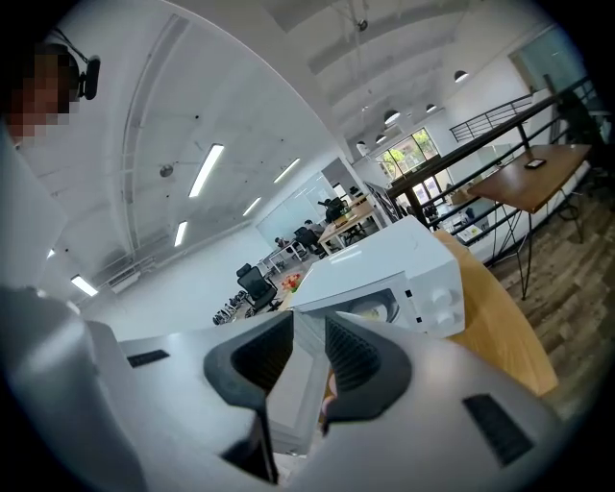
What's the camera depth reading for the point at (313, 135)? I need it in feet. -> 14.0ft.
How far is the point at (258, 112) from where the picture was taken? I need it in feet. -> 7.6ft.
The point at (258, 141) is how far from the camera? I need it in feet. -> 10.5ft.
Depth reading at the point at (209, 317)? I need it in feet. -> 12.4ft.
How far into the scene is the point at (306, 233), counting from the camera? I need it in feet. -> 10.2ft.
